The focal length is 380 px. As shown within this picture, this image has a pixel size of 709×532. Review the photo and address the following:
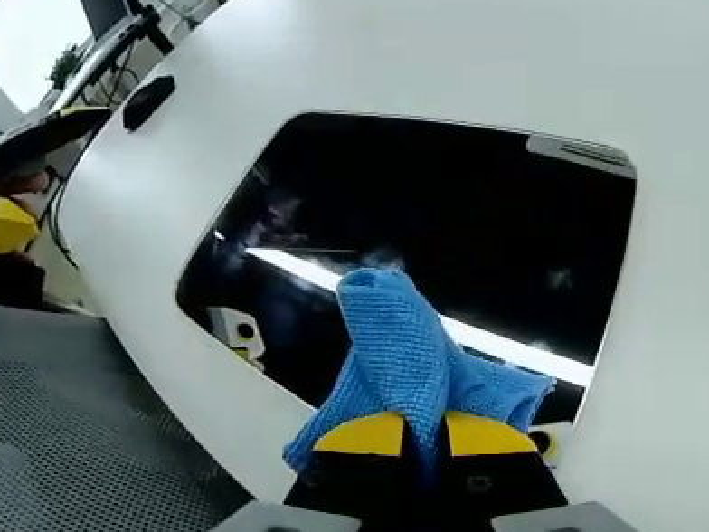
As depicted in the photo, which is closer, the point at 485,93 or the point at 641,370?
the point at 641,370

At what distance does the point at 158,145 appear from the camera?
0.379 metres

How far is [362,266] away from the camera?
17.4 centimetres

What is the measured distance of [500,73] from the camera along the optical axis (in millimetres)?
207

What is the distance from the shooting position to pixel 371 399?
10.5cm

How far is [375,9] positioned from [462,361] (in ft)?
1.199

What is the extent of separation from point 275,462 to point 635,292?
0.168m

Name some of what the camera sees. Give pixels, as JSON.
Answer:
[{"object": "grey mesh chair", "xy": [58, 473]}]

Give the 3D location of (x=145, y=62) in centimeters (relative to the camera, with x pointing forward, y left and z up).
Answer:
(259.0, 187.4, 169.4)

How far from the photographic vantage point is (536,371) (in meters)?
0.122

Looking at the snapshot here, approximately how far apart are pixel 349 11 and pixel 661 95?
1.066 ft

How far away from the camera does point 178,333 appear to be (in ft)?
0.708

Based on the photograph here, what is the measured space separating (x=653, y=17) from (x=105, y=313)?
20.16 inches

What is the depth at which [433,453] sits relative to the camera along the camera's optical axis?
87 mm

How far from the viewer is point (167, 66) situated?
61.2 cm

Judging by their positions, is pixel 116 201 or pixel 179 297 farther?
pixel 116 201

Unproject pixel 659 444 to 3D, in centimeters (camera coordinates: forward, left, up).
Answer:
(9.1, -10.4, -6.6)

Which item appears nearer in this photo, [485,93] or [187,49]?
[485,93]
